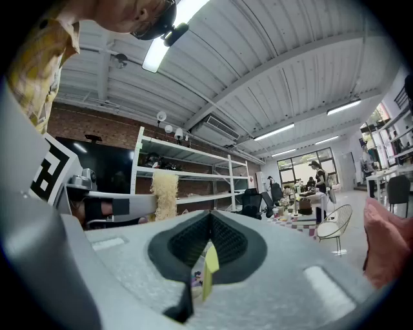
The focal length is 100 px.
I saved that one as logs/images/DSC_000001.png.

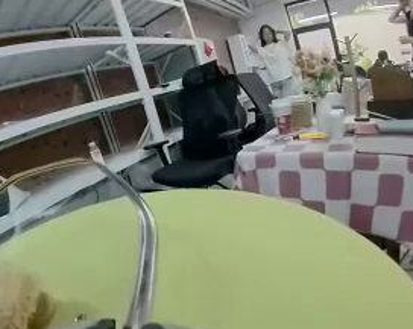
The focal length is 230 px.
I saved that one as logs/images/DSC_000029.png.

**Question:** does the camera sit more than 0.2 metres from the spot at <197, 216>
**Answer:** Yes

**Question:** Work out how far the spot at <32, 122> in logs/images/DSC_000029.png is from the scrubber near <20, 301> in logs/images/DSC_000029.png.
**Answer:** Around 1.20 metres

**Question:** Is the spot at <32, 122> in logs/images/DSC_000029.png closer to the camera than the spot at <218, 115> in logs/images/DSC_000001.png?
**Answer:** Yes

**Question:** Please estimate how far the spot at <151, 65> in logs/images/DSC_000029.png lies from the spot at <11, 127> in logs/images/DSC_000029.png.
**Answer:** Around 2.05 metres

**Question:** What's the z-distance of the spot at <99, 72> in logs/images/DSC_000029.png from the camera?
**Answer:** Around 2.04 metres

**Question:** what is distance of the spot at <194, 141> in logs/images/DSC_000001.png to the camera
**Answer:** Around 2.64 metres

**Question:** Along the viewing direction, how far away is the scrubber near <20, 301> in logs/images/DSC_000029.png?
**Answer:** Around 0.10 metres

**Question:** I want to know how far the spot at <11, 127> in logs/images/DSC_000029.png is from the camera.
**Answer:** Around 0.86 metres

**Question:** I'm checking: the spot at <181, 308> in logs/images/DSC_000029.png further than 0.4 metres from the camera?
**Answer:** No

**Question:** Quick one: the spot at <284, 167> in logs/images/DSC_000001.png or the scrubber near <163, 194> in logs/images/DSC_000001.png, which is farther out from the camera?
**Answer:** The spot at <284, 167> in logs/images/DSC_000001.png

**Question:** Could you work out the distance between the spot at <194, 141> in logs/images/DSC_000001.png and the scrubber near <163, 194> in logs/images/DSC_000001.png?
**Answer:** Around 2.60 metres

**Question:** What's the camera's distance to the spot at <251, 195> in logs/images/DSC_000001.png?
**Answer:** Around 2.17 metres

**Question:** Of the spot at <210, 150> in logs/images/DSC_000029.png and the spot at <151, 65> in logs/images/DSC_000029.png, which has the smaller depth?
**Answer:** The spot at <210, 150> in logs/images/DSC_000029.png

